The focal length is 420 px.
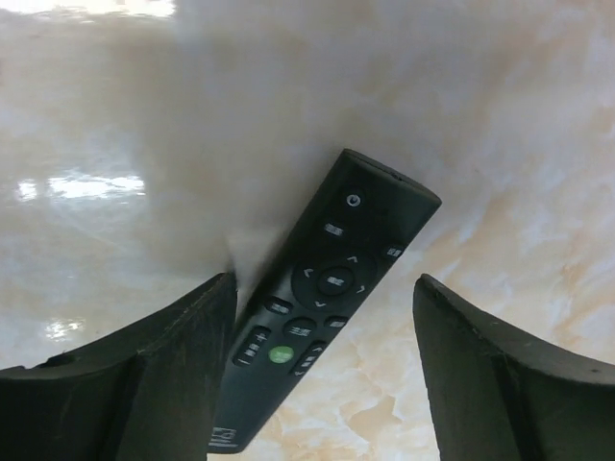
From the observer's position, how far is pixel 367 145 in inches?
5.12

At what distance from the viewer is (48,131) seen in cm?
11.2

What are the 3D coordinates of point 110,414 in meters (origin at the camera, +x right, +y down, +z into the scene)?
(-0.030, 0.028, 0.063)

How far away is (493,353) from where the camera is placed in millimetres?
86

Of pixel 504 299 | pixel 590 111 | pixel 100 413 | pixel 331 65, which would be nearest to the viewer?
pixel 100 413

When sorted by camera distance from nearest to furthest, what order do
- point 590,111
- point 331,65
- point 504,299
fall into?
point 331,65, point 590,111, point 504,299

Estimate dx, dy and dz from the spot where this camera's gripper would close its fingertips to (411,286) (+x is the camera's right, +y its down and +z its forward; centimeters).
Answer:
(3.8, 0.4, 2.1)

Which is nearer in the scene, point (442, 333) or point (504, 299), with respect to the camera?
point (442, 333)

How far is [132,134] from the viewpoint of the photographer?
11.6cm

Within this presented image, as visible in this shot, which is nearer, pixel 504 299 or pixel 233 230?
pixel 233 230

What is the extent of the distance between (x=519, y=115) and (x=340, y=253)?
0.074 metres

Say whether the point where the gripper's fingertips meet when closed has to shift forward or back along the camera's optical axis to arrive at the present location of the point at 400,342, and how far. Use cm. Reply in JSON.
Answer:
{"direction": "forward", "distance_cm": 4.0}

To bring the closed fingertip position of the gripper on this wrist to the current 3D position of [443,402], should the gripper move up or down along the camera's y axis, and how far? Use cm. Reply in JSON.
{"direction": "down", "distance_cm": 2.8}

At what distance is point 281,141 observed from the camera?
12.5 centimetres

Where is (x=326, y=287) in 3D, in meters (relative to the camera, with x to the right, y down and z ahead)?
(0.007, 0.020, 0.144)

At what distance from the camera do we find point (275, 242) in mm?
146

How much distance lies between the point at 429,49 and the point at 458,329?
0.077 metres

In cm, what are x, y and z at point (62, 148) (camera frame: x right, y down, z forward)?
(-6.7, -2.3, 11.5)

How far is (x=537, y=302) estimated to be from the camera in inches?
7.50

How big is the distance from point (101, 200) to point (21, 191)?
0.069ft

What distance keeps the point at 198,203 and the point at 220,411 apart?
9.3 cm

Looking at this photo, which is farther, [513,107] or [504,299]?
[504,299]

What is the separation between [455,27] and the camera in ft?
0.372

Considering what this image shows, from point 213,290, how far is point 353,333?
0.076 meters

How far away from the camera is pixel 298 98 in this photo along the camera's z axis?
4.65 inches

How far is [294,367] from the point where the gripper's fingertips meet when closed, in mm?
39

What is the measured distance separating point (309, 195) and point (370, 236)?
0.024m
